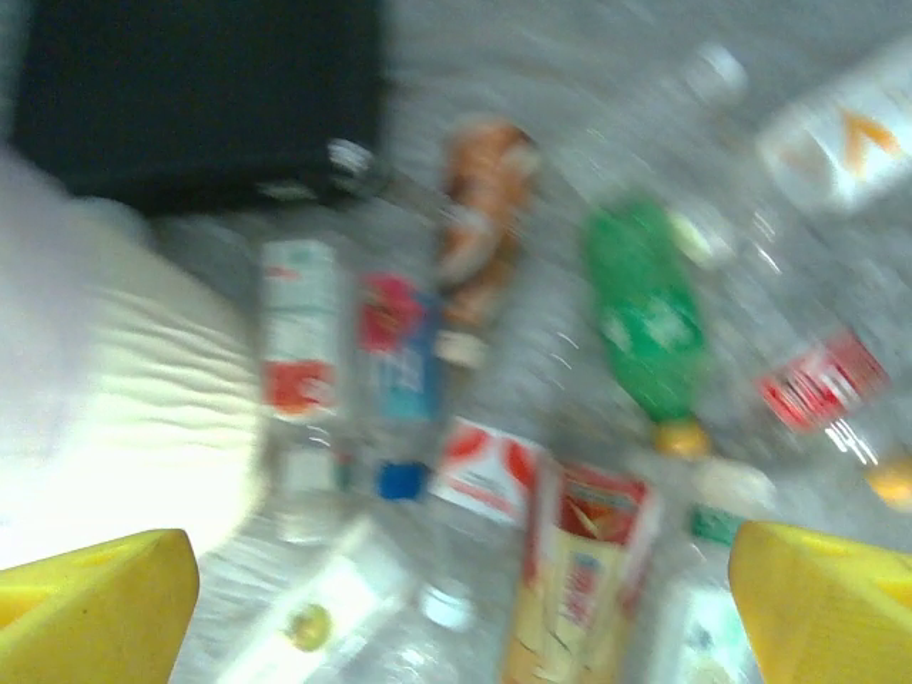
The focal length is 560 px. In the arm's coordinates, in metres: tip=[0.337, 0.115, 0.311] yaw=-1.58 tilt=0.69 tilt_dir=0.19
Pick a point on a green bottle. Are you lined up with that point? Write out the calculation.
Green bottle: at (650, 319)
Where the gripper would land, going straight down: (529, 498)
Error right in the image ≈ 0.076 m
Error up in the image ≈ 0.102 m
Image right, in the arm's axes = (cos(yaw), sin(yaw)) = (cos(-1.58), sin(-1.58)) = (-0.009, -1.000)
Image up, in the arm's axes = (-sin(yaw), cos(yaw)) = (1.000, -0.009)
Move = error right · image right + error up · image up = 0.076 · (-0.009, -1.000) + 0.102 · (1.000, -0.009) = (0.101, -0.077) m
Goal = tip + move = (0.337, 0.115) + (0.101, -0.077) = (0.438, 0.038) m
Length of the move = √(0.101² + (-0.077)²) = 0.127 m
Lined up (within 0.02 m)? 0.127 ≥ 0.02, so no
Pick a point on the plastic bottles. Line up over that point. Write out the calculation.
Plastic bottles: at (392, 358)
Where the gripper would land, going straight down: (529, 498)
Error right in the image ≈ -0.084 m
Error up in the image ≈ 0.087 m
Image right, in the arm's axes = (cos(yaw), sin(yaw)) = (cos(-1.58), sin(-1.58)) = (-0.009, -1.000)
Image up, in the arm's axes = (-sin(yaw), cos(yaw)) = (1.000, -0.009)
Move = error right · image right + error up · image up = -0.084 · (-0.009, -1.000) + 0.087 · (1.000, -0.009) = (0.088, 0.083) m
Goal = tip + move = (0.337, 0.115) + (0.088, 0.083) = (0.425, 0.198) m
Length of the move = √(0.088² + 0.083²) = 0.121 m
Already lined up (within 0.02 m)? 0.121 ≥ 0.02, so no
